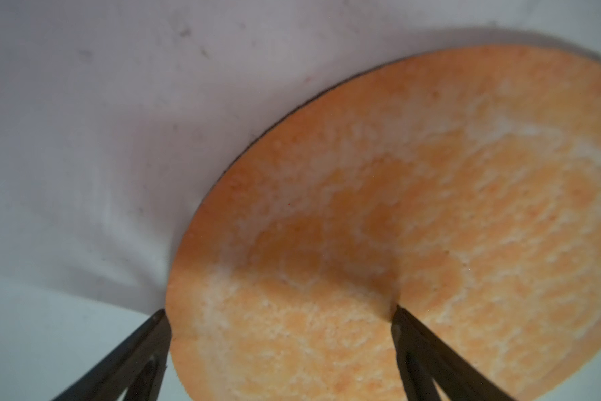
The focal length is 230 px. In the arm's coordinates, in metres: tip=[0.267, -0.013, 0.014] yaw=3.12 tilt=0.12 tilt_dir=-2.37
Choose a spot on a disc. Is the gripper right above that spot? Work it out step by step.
Disc: at (446, 207)
Going straight down, the gripper lands at: (278, 323)
Error right in the picture ≈ 0.059 m
Error up in the picture ≈ 0.048 m
Picture right, in the arm's axes = (cos(yaw), sin(yaw)) = (cos(3.12), sin(3.12)) = (-1.000, 0.022)
Picture up, in the arm's axes = (-sin(yaw), cos(yaw)) = (-0.022, -1.000)
Move = error right × picture right + error up × picture up = 0.059 × (-1.000, 0.022) + 0.048 × (-0.022, -1.000) = (-0.060, -0.047) m
New position = tip + move = (0.267, -0.013) + (-0.060, -0.047) = (0.207, -0.060) m
Distance to move = √((-0.060)² + (-0.047)²) = 0.076 m
Lined up (within 0.02 m)? 0.076 ≥ 0.02, so no
